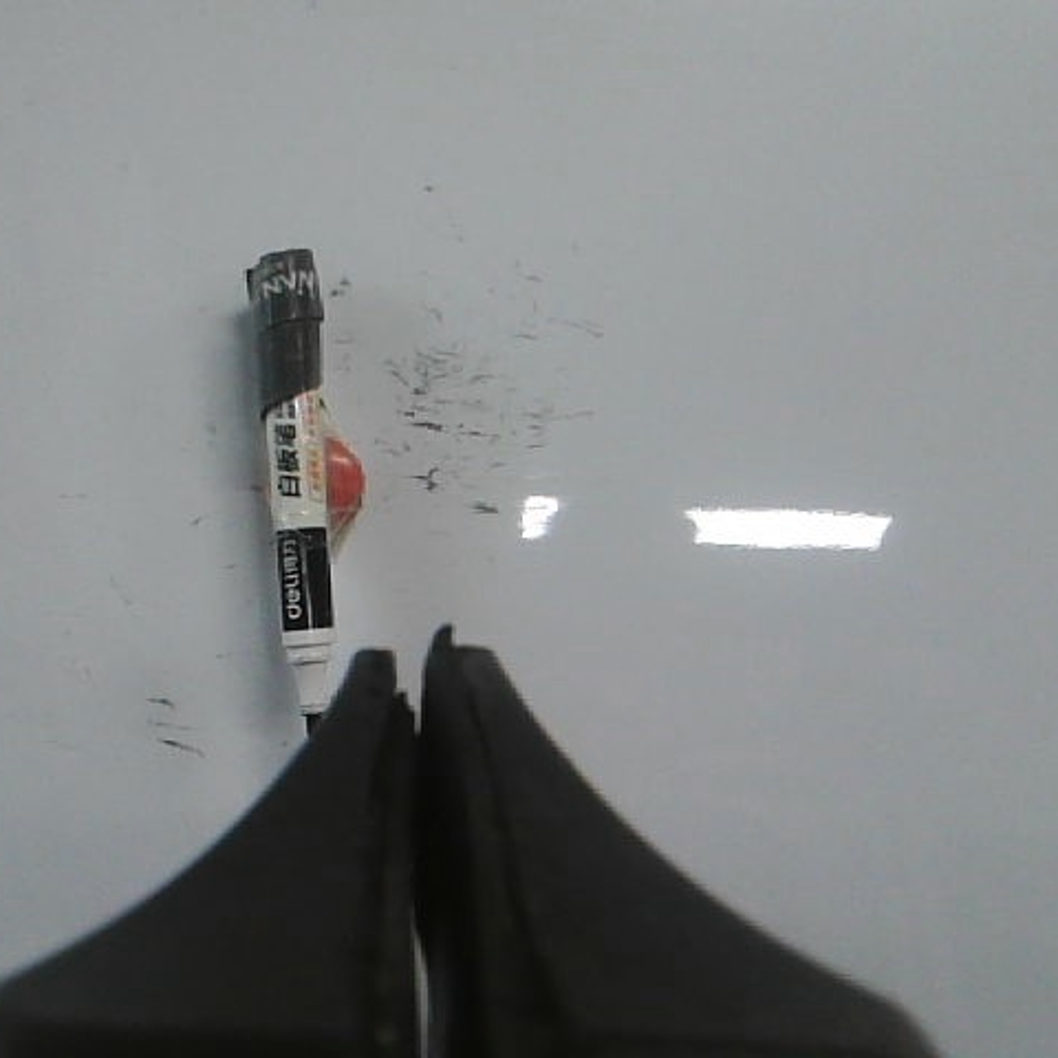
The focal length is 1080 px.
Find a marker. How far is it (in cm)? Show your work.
Position in the image: (283, 285)
Opposite edges: (267, 492), (326, 486)
Span in the image = √((326 − 267)² + (492 − 486)²) = 59 px
Real span ≈ 1.7 cm
Distance from the camera = focal length × real span / span in the image = 1080 × 1.7 / 59 = 31.1 cm
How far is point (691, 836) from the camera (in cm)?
32.8
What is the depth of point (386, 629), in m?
0.324
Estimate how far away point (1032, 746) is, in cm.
32.5
